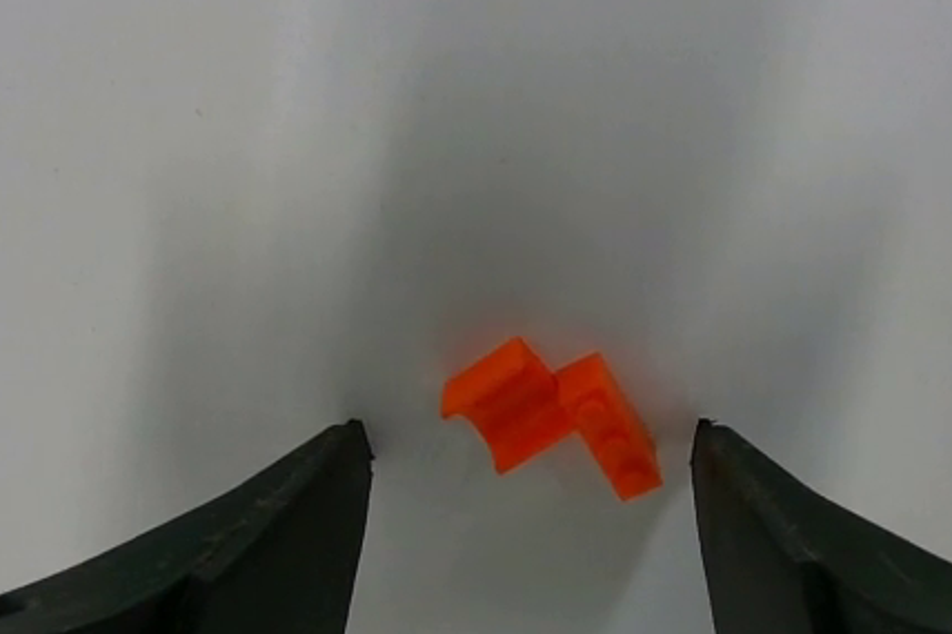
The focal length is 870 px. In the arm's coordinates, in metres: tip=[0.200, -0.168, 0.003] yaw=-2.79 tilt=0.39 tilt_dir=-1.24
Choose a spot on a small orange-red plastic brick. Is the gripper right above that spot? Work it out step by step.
Small orange-red plastic brick: at (606, 419)
Spot straight below the gripper: (527, 445)
Gap right in the image ≈ 0.014 m
Gap up in the image ≈ 0.008 m
Image right, in the arm's axes = (cos(yaw), sin(yaw)) = (cos(-2.79), sin(-2.79)) = (-0.939, -0.344)
Image up, in the arm's axes = (-sin(yaw), cos(yaw)) = (0.344, -0.939)
Move = gap right × image right + gap up × image up = 0.014 × (-0.939, -0.344) + 0.008 × (0.344, -0.939) = (-0.010, -0.012) m
Goal = tip + move = (0.200, -0.168) + (-0.010, -0.012) = (0.190, -0.180) m
Distance to move = √((-0.010)² + (-0.012)²) = 0.016 m
Lined up (within 0.02 m)? 0.016 < 0.02, so yes
